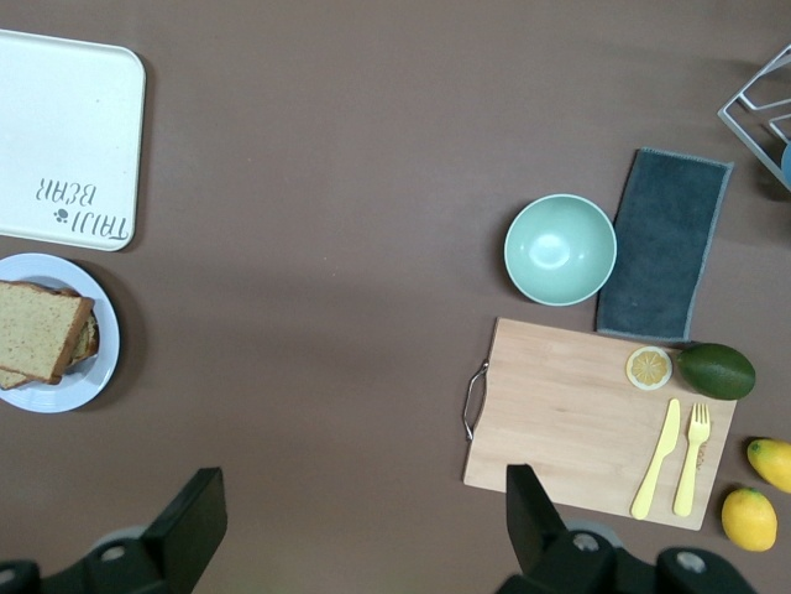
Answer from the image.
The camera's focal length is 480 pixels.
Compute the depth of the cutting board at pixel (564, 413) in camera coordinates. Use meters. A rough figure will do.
About 0.63 m
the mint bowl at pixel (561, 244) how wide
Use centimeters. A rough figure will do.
About 13 cm
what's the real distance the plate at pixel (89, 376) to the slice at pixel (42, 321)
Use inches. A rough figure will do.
About 4 in
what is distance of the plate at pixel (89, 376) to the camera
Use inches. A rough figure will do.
About 26 in
